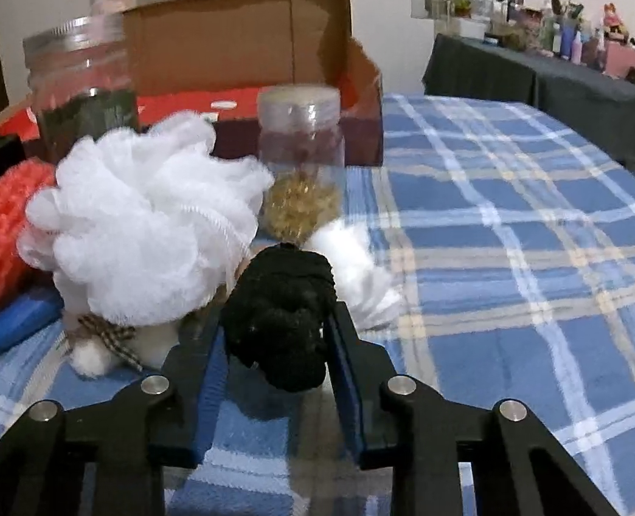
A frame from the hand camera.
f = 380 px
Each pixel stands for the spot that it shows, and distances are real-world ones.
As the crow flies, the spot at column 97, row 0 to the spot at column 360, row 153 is 55 inches.
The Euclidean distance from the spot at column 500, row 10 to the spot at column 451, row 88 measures 14 inches.
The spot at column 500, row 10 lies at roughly 37 inches from the camera.
